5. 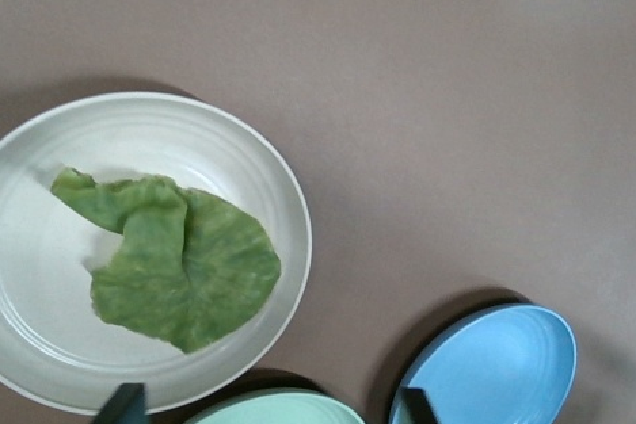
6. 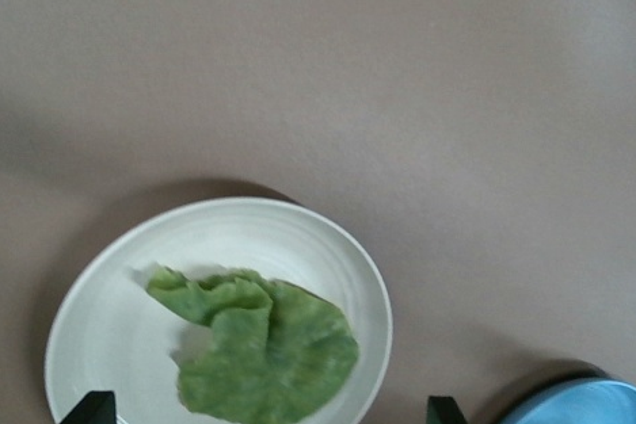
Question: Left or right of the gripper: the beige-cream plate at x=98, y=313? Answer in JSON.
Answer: {"result": "left"}

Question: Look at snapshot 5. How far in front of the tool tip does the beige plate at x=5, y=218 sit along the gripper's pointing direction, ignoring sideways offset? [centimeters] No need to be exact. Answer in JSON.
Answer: {"result_cm": 11}

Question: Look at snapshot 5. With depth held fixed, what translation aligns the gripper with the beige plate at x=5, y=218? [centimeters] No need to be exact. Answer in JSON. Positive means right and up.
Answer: {"right_cm": -14, "up_cm": 5}

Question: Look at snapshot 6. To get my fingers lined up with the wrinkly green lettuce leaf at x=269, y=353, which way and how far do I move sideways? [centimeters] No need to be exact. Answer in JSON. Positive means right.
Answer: {"right_cm": -1}

